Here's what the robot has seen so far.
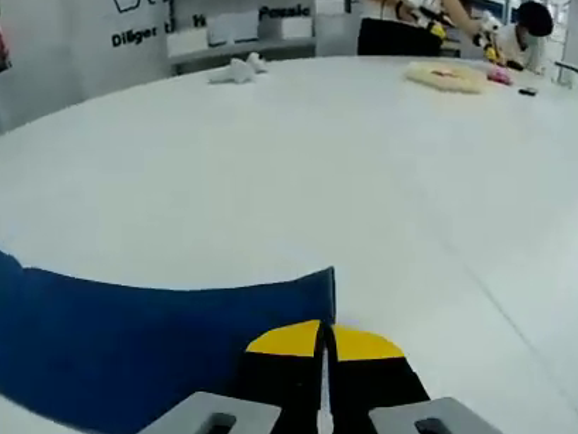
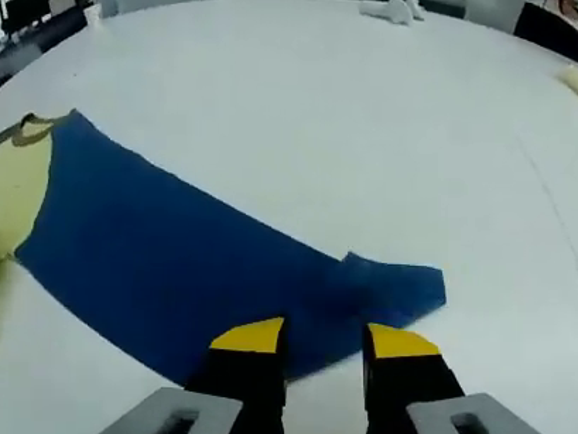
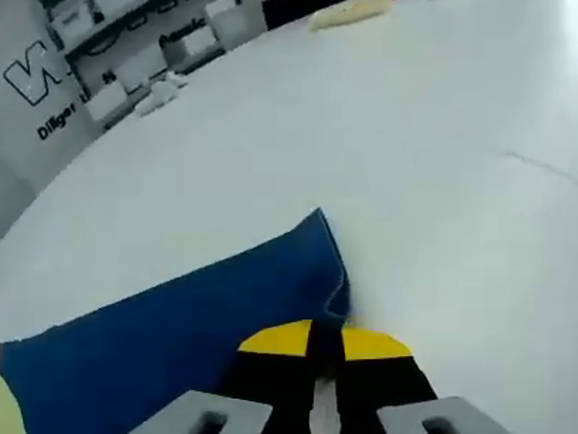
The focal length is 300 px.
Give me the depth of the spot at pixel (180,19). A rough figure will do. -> 79 inches
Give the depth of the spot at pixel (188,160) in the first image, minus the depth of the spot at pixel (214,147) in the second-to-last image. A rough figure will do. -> 5 inches
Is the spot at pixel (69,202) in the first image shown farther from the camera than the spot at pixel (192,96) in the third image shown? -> no
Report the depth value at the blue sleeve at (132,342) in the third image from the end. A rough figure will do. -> 7 inches
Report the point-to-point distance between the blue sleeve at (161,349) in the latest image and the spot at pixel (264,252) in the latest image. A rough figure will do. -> 3 inches
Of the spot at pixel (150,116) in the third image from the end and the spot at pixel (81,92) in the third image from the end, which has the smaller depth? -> the spot at pixel (150,116) in the third image from the end
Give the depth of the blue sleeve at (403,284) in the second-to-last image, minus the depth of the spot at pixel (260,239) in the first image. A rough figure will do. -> -3 inches
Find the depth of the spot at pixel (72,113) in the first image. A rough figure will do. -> 27 inches
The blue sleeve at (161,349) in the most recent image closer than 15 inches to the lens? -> yes
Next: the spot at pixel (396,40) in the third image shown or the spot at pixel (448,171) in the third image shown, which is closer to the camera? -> the spot at pixel (448,171) in the third image shown
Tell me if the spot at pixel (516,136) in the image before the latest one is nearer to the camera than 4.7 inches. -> no
